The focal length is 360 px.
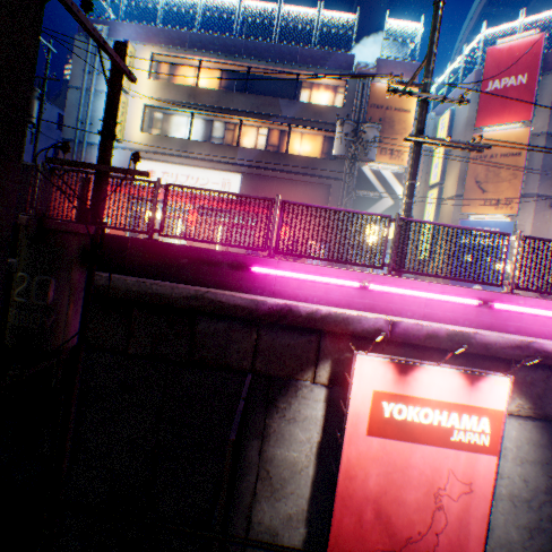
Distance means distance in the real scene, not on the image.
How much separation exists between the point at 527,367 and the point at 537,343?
519mm

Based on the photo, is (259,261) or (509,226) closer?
(259,261)

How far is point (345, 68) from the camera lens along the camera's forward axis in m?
19.7

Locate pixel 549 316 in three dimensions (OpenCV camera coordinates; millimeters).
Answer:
(5362, 775, 7185)

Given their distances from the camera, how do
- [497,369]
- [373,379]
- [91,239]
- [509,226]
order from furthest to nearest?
[509,226], [497,369], [373,379], [91,239]

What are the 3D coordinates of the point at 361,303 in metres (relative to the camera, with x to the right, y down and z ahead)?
(1.69, 0.54, 7.24)

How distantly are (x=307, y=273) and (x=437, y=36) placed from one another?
20.0 ft

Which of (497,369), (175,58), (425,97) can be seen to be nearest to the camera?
(497,369)

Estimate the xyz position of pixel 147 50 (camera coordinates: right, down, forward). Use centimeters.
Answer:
(-729, -1280, 1983)

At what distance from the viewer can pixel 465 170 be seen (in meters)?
19.7

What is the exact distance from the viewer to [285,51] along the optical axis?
64.7ft

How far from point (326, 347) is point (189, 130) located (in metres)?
17.5

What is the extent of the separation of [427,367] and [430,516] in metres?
2.57

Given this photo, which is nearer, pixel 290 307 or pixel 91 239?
pixel 91 239

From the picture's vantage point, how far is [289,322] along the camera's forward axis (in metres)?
6.76

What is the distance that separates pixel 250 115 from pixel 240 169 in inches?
120

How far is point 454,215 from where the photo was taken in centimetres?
1997

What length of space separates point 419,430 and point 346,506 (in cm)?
181

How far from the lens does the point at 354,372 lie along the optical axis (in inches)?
249

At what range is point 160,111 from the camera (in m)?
20.8

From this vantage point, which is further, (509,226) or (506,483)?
(509,226)

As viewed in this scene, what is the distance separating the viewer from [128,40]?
1985 cm

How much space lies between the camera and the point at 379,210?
786 inches
